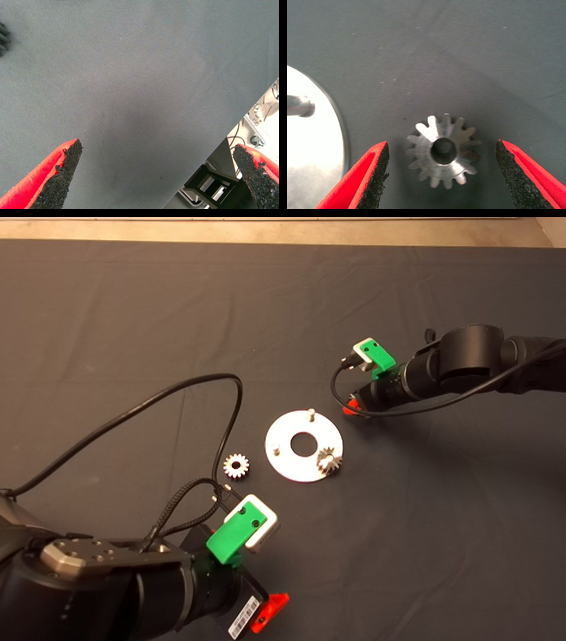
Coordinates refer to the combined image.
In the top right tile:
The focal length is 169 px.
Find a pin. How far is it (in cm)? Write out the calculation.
Pixel: (299, 106)
Opposite edges: (300, 116), (301, 96)
Size in pixels = √((301 − 300)² + (116 − 96)²) = 20 px
True size ≈ 1.3 cm
Depth = focal length × true size ÷ size in pixels = 169 × 1.3 ÷ 20 = 11.0 cm
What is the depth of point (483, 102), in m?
0.116
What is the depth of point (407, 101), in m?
0.119
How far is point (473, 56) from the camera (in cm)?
11.7
